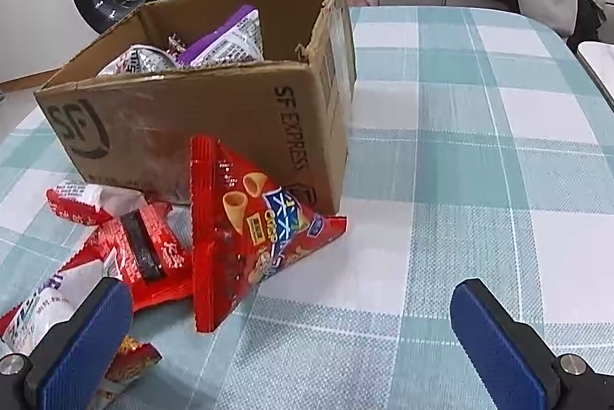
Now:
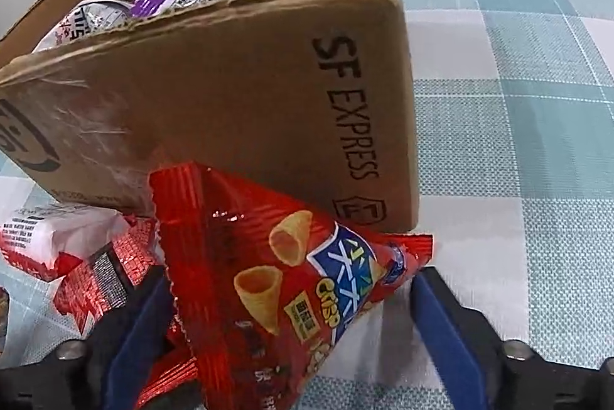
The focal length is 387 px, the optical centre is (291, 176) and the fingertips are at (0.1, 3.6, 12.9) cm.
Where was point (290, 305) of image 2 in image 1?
[250, 218]
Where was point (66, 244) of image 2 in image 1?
[106, 203]
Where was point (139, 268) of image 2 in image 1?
[155, 225]
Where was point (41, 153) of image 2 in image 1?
[96, 142]
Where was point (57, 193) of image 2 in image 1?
[93, 178]
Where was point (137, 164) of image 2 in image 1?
[167, 156]
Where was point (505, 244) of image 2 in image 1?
[398, 228]
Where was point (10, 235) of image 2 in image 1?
[64, 192]
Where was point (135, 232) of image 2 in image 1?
[154, 205]
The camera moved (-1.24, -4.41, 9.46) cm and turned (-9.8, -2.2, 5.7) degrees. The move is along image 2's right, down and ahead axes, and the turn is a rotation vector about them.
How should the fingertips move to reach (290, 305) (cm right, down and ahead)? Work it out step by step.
Match in image 1: (250, 218)
Lens distortion: small
Without the rotation = (250, 218) rotated by (9.8, 2.2, -5.7) degrees = (266, 155)
Parallax in y = 155 − 305 = -150 px
Pixels from centre = 155 − 176 = -21 px
Depth = (focal length × move down − pixels from centre × move ahead) / parallax = (387 × (-4.41) − (-21) × 9.46) / (-150) = (-1706.67 − (-198.66)) / (-150) = -1508.01 / (-150) = 10.1 cm
Right of the camera = (x − centre x) × depth / focal length = (290 − 291) × 10.1 / 387 = 0.0 cm
Down from the camera = (y − centre y) × depth / focal length = (305 − 176) × 10.1 / 387 = 3.4 cm
From the fingertips = (right, down, depth) − fingertips = (0.0, 3.4, 10.1) − (0.1, 3.6, 12.9) = (-0.1, -0.2, -2.8) cm
Between the fingers? maybe
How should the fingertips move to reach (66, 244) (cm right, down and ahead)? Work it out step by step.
Match in image 1: (106, 203)
Lens distortion: large, but it mostly cancels out here
Without the rotation = (106, 203) rotated by (9.8, 2.2, -5.7) degrees = (124, 154)
Parallax in y = 154 − 244 = -90 px
Pixels from centre = 154 − 176 = -22 px
Depth = (focal length × move down − pixels from centre × move ahead) / parallax = (387 × (-4.41) − (-22) × 9.46) / (-90) = (-1706.67 − (-208.12)) / (-90) = -1498.55 / (-90) = 16.7 cm
Right of the camera ≈ -11.2 cm
Down from the camera ≈ 3.4 cm
From the fingertips = (right, down, depth) − fingertips = (-11.2, 3.4, 16.7) − (0.1, 3.6, 12.9) = (-11.3, -0.2, 3.8) cm
Between the fingers? no
